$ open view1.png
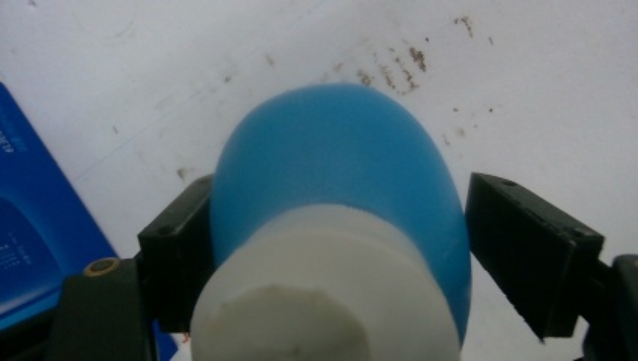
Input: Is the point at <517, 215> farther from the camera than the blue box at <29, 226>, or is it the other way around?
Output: the blue box at <29, 226>
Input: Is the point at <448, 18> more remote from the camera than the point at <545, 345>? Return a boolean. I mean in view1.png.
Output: false
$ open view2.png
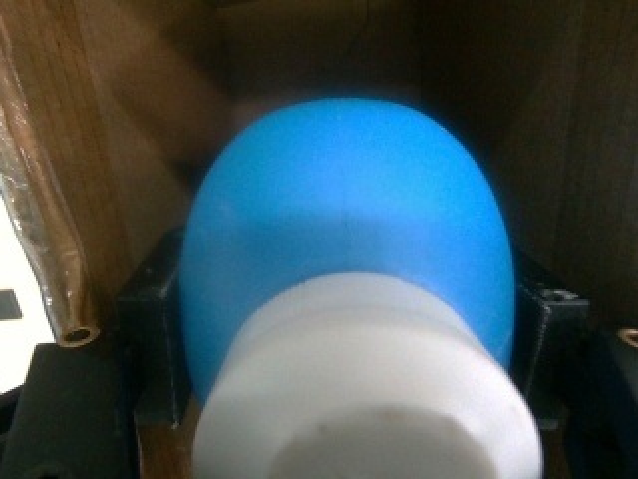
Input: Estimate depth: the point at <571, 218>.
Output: approx. 9.5 centimetres
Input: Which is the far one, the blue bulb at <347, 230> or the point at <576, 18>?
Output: the point at <576, 18>
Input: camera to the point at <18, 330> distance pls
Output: approx. 27.7 centimetres
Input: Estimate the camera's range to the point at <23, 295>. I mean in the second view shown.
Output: approx. 26.9 centimetres
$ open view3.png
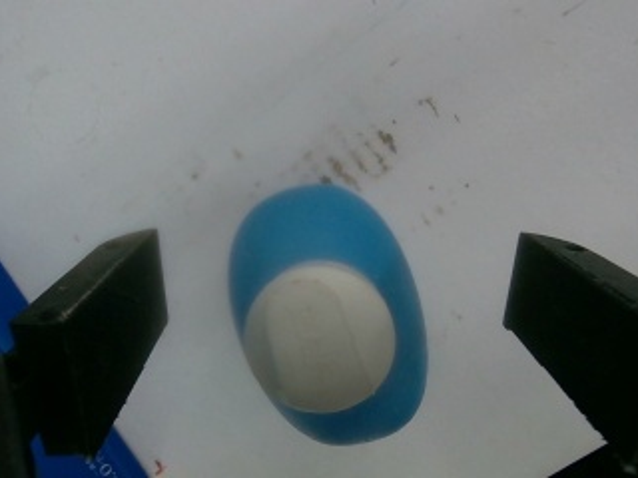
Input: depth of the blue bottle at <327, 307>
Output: approx. 8.5 centimetres
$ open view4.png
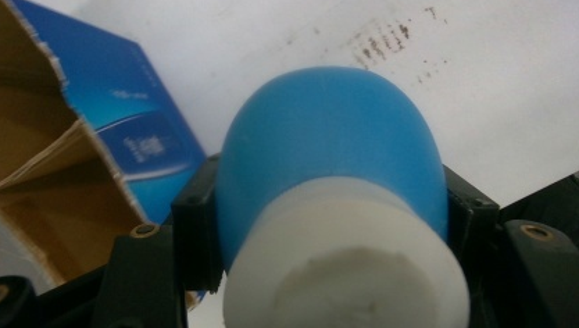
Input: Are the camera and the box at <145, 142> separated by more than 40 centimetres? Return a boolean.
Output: false
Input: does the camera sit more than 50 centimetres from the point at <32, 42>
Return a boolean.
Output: false
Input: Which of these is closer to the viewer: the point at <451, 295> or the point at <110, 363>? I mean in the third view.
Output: the point at <110, 363>
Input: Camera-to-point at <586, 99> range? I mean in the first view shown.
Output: approx. 19.7 centimetres
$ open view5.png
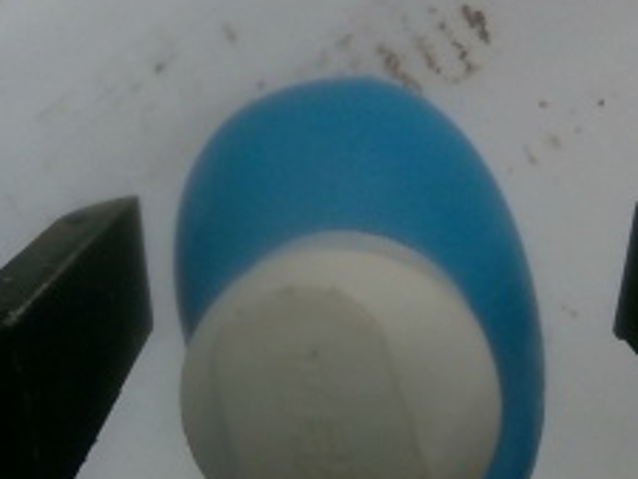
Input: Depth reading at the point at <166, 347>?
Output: approx. 26.7 centimetres
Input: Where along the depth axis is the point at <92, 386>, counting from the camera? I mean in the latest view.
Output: approx. 8.8 centimetres
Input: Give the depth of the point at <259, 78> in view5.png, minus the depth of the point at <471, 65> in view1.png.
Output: 4.0 centimetres
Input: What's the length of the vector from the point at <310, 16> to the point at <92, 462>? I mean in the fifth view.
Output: approx. 21.8 centimetres
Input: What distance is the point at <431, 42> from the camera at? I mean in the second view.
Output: approx. 19.1 centimetres
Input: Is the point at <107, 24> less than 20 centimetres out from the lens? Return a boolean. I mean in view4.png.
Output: false
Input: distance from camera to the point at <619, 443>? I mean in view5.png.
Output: approx. 25.4 centimetres
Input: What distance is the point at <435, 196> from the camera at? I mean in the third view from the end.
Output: approx. 27.4 centimetres
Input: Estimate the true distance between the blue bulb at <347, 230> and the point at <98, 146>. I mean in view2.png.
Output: approx. 5.2 centimetres
